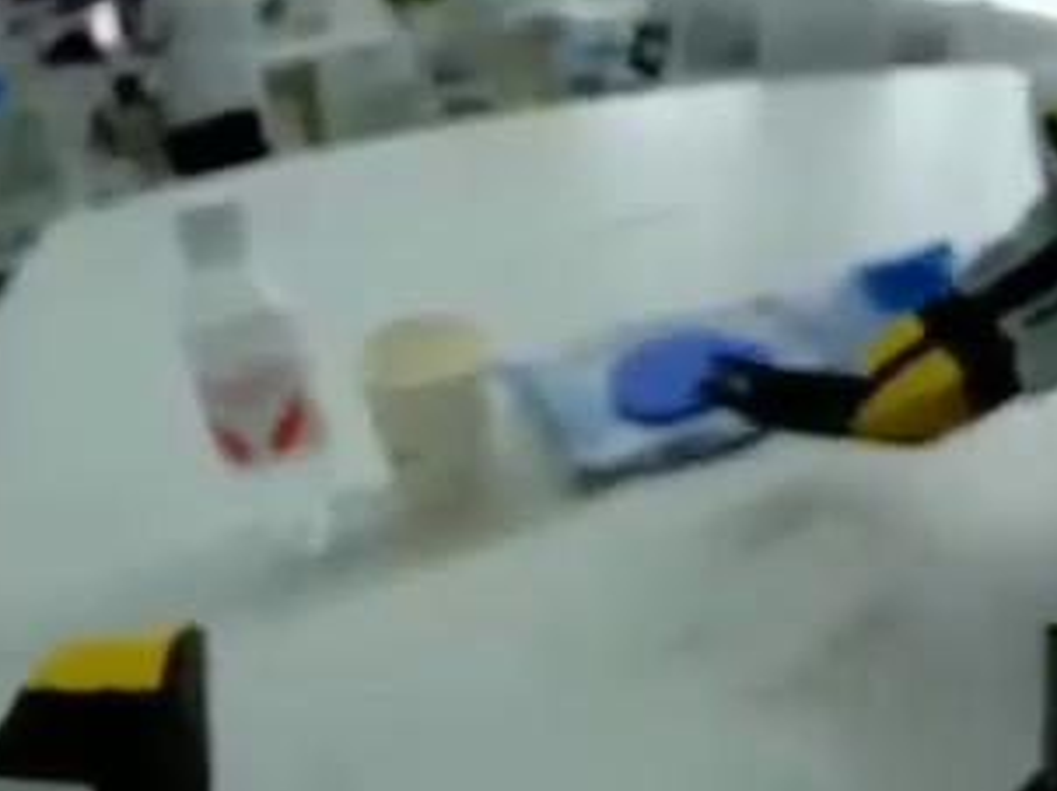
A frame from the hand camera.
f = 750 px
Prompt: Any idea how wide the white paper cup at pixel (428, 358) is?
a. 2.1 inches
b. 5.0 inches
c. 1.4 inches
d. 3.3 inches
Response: a

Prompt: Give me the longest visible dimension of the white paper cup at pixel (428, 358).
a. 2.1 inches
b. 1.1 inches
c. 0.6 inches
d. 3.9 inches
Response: d

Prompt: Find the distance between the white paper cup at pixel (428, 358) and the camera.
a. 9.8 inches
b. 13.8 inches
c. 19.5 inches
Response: b

